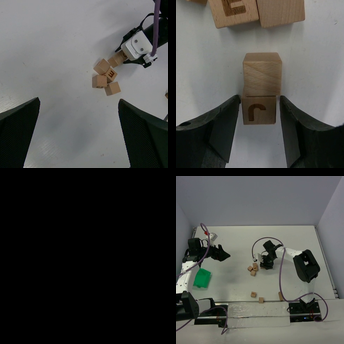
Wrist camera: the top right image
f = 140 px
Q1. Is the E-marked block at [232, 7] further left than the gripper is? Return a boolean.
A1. true

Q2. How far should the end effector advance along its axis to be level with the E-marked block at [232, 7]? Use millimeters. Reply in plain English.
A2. Depth-wise, along the approach, the E-marked block at [232, 7] lies in front of the fingers by 11 millimeters.

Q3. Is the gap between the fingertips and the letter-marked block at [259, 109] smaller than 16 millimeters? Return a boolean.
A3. false

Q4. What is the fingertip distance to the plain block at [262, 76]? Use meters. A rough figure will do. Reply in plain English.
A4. The plain block at [262, 76] is located 0.05 meters from the end effector's fingertips.

